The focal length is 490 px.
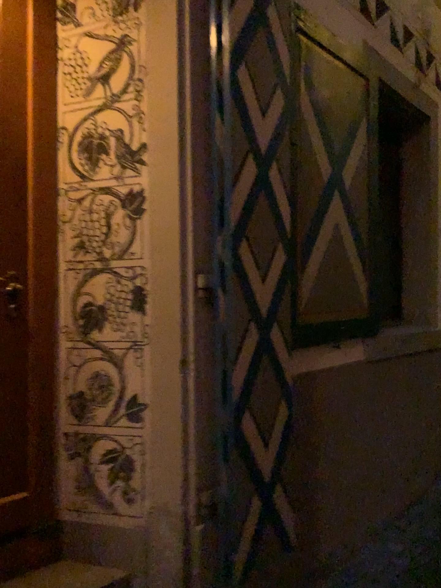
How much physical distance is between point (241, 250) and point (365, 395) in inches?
54.6

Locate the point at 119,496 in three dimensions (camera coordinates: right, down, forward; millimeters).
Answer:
(-374, 778, 1816)

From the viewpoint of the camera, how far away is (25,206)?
1.84m

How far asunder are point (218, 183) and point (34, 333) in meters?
0.89

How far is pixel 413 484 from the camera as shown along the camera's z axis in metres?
3.15

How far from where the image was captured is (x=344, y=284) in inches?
96.4

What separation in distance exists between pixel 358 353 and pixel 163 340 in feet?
4.16

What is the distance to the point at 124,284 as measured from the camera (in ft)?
5.97

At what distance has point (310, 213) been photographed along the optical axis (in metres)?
2.21

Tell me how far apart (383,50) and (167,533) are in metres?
2.86

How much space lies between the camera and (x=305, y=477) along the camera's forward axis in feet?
7.16

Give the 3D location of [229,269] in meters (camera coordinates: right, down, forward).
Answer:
(0.03, -0.06, 1.66)

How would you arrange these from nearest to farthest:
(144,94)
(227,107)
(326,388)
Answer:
(227,107), (144,94), (326,388)

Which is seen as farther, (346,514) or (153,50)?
(346,514)

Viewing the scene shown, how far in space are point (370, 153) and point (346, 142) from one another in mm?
288

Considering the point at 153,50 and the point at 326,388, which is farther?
the point at 326,388

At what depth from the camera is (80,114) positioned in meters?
1.91

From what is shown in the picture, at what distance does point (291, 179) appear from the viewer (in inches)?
81.0

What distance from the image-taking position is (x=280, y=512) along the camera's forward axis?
6.15ft

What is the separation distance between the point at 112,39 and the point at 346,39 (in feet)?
4.49

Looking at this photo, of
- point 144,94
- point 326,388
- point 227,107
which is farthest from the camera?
point 326,388

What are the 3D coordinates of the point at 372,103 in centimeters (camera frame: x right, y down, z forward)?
(88, -106, 280)
